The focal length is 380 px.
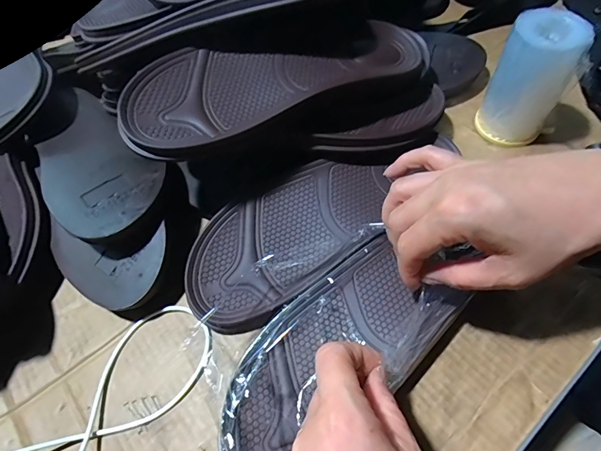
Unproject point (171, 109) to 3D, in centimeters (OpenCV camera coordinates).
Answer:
(-9.9, -8.9, 29.5)

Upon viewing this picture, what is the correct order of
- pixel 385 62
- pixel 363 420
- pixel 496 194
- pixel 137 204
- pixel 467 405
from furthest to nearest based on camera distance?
pixel 385 62 > pixel 137 204 > pixel 467 405 > pixel 496 194 > pixel 363 420

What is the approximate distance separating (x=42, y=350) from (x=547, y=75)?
478mm

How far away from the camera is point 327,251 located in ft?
1.050

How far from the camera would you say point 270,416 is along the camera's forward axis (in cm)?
26.4

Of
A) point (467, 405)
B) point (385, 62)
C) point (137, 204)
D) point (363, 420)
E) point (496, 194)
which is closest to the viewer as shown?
point (363, 420)

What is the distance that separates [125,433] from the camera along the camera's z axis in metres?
0.279

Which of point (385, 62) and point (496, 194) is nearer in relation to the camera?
point (496, 194)

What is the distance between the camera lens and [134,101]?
0.288 metres

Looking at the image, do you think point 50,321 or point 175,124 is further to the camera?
point 50,321

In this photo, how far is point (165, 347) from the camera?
0.310 meters

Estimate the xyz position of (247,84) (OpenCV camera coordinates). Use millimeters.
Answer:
(-44, -116, 317)

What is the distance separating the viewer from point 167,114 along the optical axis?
292 millimetres

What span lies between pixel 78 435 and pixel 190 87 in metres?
0.273

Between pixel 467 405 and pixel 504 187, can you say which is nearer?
pixel 504 187

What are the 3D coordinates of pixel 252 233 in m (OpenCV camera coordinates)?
(-0.041, 0.007, 0.329)

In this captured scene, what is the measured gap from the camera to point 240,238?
0.327 metres

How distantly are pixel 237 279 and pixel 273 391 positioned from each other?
90 millimetres

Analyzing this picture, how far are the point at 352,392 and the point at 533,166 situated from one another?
6.06 inches

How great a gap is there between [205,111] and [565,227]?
250 mm

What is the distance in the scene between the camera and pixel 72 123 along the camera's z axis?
0.402m

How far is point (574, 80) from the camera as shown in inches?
16.10

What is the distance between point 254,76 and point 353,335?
222 mm
